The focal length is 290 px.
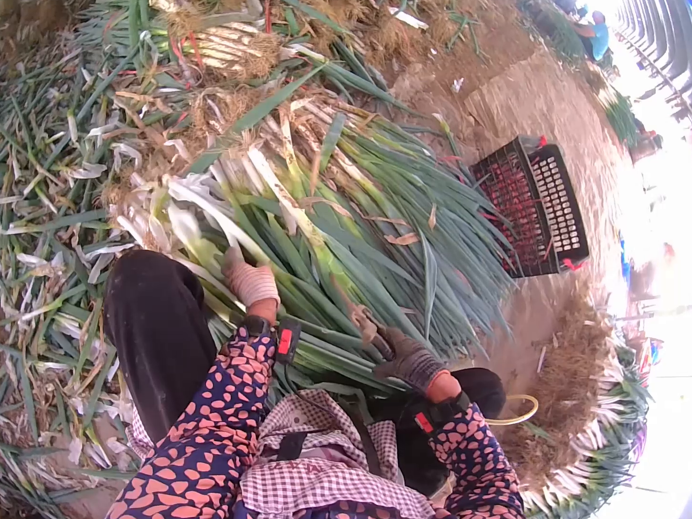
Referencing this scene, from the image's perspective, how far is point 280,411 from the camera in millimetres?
418

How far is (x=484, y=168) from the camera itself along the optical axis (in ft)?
3.44

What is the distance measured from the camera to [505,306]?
1.07 metres

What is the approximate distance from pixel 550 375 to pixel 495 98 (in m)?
1.48

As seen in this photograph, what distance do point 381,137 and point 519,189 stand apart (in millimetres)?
626

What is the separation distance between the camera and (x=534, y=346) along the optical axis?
1138 mm

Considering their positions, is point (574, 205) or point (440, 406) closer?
point (440, 406)

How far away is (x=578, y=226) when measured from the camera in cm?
93.9

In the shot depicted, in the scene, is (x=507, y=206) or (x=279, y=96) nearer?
(x=279, y=96)

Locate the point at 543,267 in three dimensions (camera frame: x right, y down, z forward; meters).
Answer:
(0.696, 0.028, 0.859)

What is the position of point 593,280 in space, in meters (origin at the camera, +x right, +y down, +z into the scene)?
(1.694, 0.135, 1.457)

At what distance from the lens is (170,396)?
0.891 ft

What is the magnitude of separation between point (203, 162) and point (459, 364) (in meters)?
0.96

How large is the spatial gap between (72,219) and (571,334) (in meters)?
2.04

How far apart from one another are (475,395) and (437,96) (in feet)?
3.88

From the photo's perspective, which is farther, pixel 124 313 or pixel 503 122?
pixel 503 122

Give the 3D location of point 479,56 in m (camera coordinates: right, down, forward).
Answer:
(0.881, -1.275, 1.397)

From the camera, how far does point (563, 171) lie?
3.113ft

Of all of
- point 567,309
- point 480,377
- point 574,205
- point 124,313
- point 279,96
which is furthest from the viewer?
point 567,309

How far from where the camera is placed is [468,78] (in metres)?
1.26

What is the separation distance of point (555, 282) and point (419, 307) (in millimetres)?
1016

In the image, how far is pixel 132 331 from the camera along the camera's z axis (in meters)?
0.26

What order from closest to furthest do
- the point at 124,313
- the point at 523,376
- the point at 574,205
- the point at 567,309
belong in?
the point at 124,313 < the point at 574,205 < the point at 523,376 < the point at 567,309
